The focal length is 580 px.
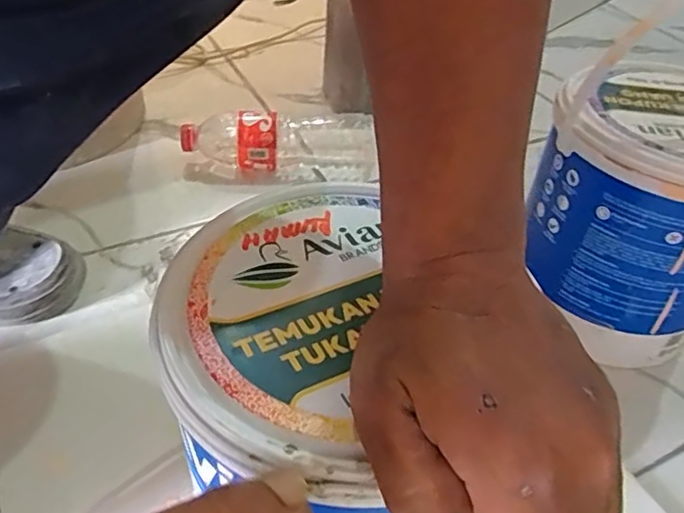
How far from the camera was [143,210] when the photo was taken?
636mm

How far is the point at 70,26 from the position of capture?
1.076 ft

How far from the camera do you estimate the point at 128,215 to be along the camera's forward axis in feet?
2.045

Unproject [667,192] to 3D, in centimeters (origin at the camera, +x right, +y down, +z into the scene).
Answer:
(21.3, -4.2, 38.2)

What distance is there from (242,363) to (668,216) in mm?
312

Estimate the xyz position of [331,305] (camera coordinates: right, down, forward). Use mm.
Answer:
(-5, 22, 265)

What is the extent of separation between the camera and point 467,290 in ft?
0.670

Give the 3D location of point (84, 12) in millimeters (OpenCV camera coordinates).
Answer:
(-142, -135, 322)

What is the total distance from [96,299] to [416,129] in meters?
0.421

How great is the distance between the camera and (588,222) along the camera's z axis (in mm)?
434

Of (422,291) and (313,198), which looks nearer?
(422,291)

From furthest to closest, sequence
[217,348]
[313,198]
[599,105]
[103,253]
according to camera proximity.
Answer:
[103,253], [599,105], [313,198], [217,348]

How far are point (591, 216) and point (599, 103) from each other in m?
0.084

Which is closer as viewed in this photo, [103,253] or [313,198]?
[313,198]

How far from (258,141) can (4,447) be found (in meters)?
0.386

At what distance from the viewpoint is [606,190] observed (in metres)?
0.411

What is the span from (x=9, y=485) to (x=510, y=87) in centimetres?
40.1

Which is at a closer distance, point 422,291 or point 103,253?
point 422,291

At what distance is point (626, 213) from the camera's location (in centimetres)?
41.1

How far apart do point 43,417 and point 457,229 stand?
0.364 metres

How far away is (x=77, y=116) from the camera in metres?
0.377

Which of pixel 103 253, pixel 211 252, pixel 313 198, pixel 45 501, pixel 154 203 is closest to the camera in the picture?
pixel 211 252

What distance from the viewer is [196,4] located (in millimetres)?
340
